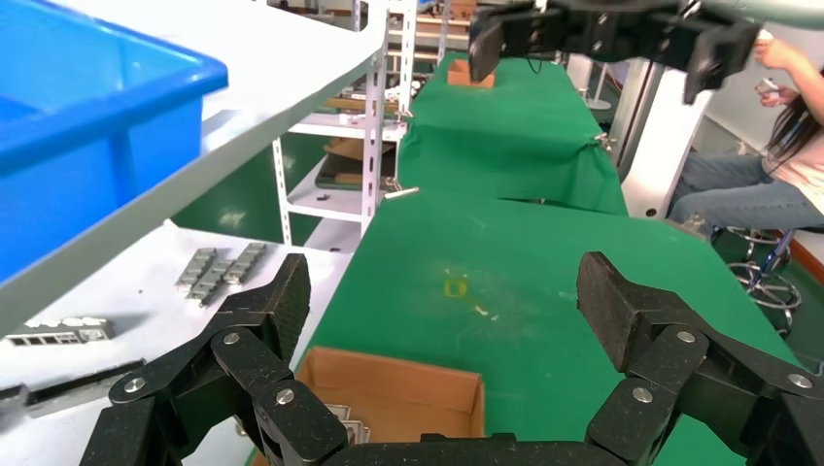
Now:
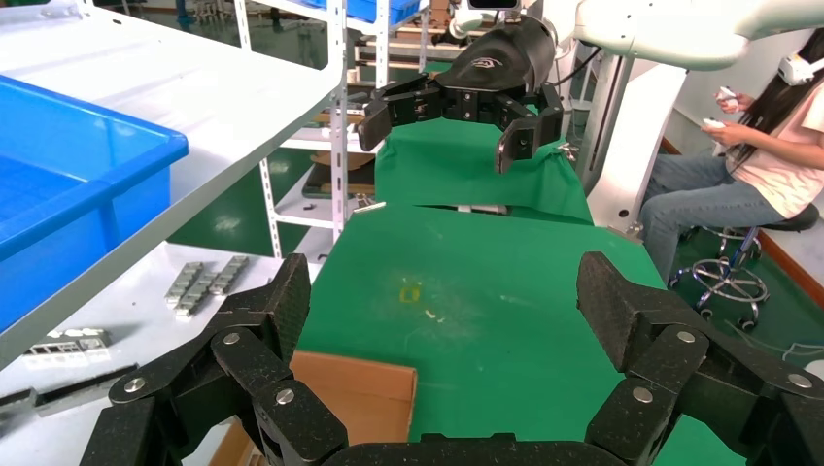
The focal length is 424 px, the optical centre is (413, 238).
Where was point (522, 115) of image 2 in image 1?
[704, 30]
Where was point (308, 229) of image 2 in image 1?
[320, 221]
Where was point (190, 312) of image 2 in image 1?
[203, 302]
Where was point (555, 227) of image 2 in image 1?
[606, 219]
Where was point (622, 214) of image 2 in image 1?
[649, 213]
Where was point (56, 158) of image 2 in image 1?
[54, 95]
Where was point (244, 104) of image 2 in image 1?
[278, 59]
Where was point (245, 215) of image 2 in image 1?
[252, 206]
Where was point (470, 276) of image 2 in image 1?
[521, 269]
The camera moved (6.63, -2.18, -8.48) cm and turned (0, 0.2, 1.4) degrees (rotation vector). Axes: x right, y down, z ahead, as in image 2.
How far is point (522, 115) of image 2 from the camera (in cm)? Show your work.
In image 1: (704, 30)
Lens distortion: small
Corrected for the turn = (704, 30) rotated by (0, -0.2, -1.4) degrees = (697, 23)
Disparity in x = 697 - 522 = 175 px
Pixels from centre = 697 - 413 = 284 px
Depth = (focal length * move right - pixels from centre * move ahead) / disparity = (424 * 6.63 - 284 * (-8.48)) / 175 = (2811.12 - (-2408.32)) / 175 = 5219.44 / 175 = 29.8 cm
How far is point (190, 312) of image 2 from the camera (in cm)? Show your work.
In image 1: (203, 302)
Lens distortion: small
Corrected for the turn = (203, 302) rotated by (0, -0.2, -1.4) degrees = (203, 307)
Disparity in x = 203 - 190 = 13 px
Pixels from centre = 203 - 413 = -210 px
Depth = (focal length * move right - pixels from centre * move ahead) / disparity = (424 * 6.63 - (-210) * (-8.48)) / 13 = (2811.12 - 1780.8) / 13 = 1030.32 / 13 = 79.3 cm
